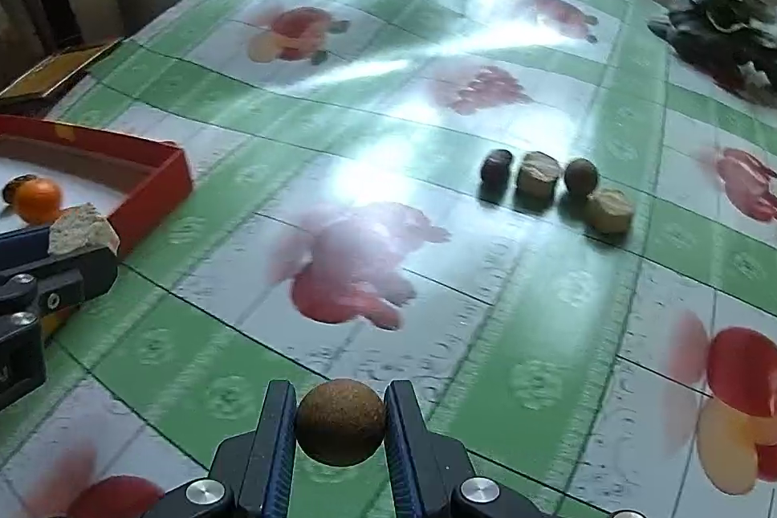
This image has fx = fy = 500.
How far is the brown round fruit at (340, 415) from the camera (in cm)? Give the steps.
Actual size ≈ 2.1 cm
Opposite edges: (340, 379), (340, 466)
Size in pixels = 466 − 379 = 87 px
Depth = focal length × actual size ÷ size in pixels = 500 × 2.1 ÷ 87 = 12.1 cm
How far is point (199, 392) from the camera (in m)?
0.203
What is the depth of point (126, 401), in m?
0.203
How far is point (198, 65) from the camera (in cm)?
41.5
